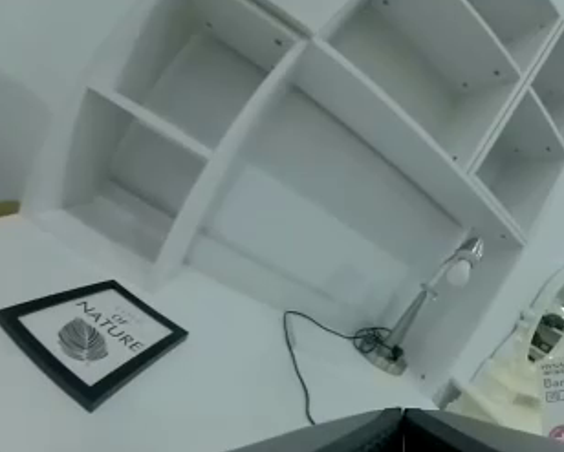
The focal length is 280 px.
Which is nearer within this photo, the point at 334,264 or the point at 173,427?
the point at 173,427

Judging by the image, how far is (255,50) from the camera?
0.596m

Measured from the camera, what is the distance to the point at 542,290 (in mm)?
826

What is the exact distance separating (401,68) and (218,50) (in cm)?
47.0

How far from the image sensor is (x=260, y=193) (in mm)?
730

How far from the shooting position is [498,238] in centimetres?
61.0

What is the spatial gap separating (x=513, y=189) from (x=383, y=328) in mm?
597

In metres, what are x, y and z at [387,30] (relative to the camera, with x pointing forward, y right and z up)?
(0.672, 0.239, 0.556)

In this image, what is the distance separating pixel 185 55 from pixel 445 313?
962 mm

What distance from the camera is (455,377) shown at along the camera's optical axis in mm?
853

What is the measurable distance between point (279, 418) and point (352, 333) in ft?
1.680

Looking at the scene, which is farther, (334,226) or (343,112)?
(334,226)

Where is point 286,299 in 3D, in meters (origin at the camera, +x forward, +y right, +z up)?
(0.761, 0.006, -0.197)

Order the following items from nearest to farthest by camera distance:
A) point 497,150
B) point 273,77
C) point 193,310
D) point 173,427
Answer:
1. point 173,427
2. point 273,77
3. point 193,310
4. point 497,150

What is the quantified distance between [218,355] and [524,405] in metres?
1.399

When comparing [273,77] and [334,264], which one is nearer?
[273,77]

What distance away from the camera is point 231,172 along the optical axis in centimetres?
72.0

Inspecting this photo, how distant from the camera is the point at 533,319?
2.657 ft

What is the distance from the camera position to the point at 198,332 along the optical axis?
0.460 metres

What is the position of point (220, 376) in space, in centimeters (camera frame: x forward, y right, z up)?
(37.7, -9.8, -20.4)

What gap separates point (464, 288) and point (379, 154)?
460 millimetres

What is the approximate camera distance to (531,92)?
474 mm

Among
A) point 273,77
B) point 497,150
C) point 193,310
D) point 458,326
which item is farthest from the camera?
point 497,150
